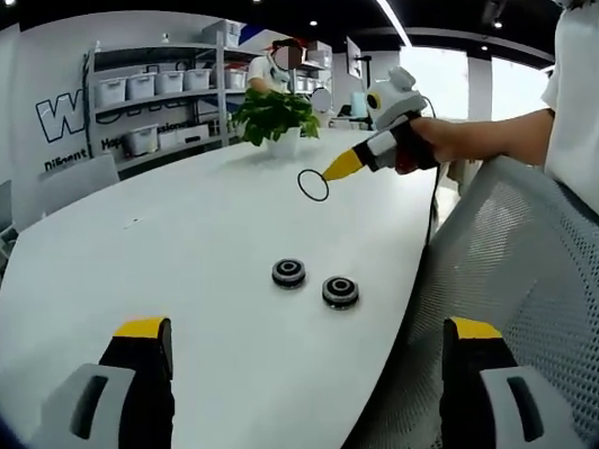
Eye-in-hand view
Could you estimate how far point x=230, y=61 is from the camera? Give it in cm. Maybe 275.4 centimetres.
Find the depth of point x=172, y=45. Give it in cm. I'd say 161.7 centimetres.
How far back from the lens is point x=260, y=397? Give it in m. Roughly 0.166 metres.
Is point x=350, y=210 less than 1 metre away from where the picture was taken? yes
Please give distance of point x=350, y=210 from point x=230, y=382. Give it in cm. I get 38.9 centimetres.
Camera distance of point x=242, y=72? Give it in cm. Close to 252.6 centimetres.
